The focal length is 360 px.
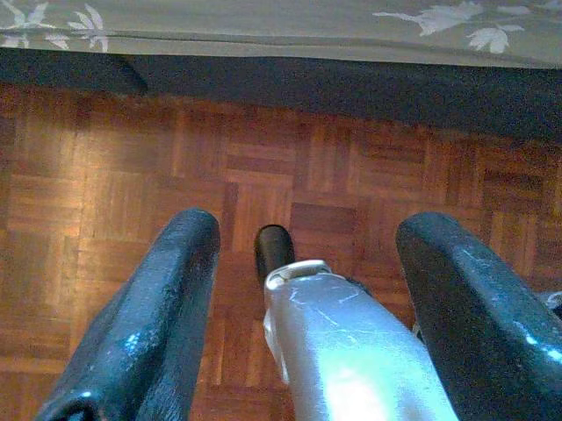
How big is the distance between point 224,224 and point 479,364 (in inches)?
24.45

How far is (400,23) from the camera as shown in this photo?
0.33 meters

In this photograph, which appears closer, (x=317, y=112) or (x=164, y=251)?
(x=164, y=251)

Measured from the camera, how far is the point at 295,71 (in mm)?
432

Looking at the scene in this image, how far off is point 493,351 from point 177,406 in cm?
5.8

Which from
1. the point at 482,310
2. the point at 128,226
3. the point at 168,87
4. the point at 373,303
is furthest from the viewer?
the point at 128,226

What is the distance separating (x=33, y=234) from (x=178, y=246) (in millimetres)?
715

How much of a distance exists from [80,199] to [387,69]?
569 mm

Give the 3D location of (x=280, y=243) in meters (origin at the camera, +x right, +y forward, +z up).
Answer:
(-0.008, 0.623, -0.054)

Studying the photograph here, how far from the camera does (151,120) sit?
648 millimetres

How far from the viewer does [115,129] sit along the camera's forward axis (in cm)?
64.4

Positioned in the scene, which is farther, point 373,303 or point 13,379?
point 13,379

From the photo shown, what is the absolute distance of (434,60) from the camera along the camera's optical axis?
381 mm

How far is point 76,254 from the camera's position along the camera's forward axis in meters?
0.65

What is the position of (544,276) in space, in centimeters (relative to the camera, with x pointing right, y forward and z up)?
(53.3, 71.7, -13.0)

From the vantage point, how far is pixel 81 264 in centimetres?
64.7

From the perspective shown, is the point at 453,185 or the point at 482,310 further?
the point at 453,185

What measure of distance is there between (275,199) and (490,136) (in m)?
0.45

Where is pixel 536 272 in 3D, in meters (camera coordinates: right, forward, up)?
(0.515, 0.715, -0.121)

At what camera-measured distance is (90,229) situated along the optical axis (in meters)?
0.65

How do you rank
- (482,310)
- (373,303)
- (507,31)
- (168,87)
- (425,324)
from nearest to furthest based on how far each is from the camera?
1. (482,310)
2. (425,324)
3. (373,303)
4. (507,31)
5. (168,87)

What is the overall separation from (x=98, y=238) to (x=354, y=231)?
48.1 centimetres

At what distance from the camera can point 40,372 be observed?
25.24 inches
